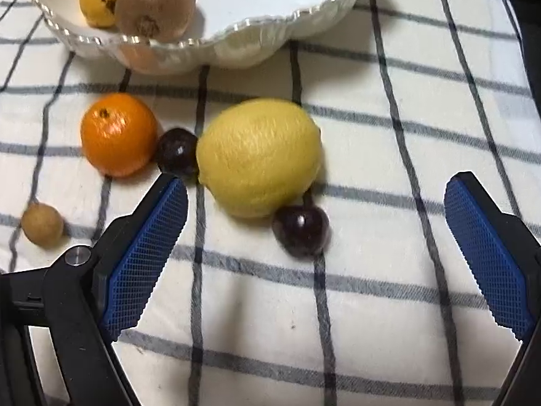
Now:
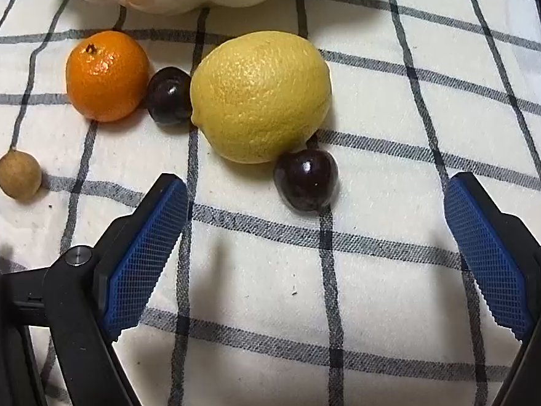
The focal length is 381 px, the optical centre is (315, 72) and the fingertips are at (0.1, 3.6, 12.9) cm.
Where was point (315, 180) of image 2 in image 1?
[309, 233]
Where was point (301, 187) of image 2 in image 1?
[297, 238]
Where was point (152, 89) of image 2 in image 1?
[161, 147]
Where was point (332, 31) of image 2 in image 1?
[324, 86]
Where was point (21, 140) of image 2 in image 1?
[40, 190]
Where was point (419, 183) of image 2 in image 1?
[403, 229]
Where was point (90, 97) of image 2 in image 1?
[105, 156]
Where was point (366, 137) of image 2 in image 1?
[355, 188]
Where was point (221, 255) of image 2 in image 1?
[228, 293]
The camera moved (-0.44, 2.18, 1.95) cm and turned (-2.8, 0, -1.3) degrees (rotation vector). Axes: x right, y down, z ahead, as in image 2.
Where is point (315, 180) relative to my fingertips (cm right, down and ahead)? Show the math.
In image 1: (309, 233)
Lens distortion: too large to triangulate
Depth ≈ 14.5 cm
Right of the camera = (x − centre x) × depth / focal length = (315 − 315) × 14.5 / 381 = 0.0 cm
Down from the camera = (y − centre y) × depth / focal length = (180 − 72) × 14.5 / 381 = 4.1 cm
Offset = (right, down, depth) − fingertips = (0.0, 4.1, 14.5) − (0.1, 3.6, 12.9) = (-0.1, 0.5, 1.6) cm
Between the fingers? maybe
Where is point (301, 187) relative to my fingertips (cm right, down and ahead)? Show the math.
In image 1: (297, 238)
Lens distortion: too large to triangulate
Depth ≈ 14.5 cm
Right of the camera = (x − centre x) × depth / focal length = (301 − 315) × 14.5 / 381 = -0.5 cm
Down from the camera = (y − centre y) × depth / focal length = (187 − 72) × 14.5 / 381 = 4.4 cm
Offset = (right, down, depth) − fingertips = (-0.5, 4.4, 14.5) − (0.1, 3.6, 12.9) = (-0.6, 0.8, 1.6) cm
Between the fingers? maybe
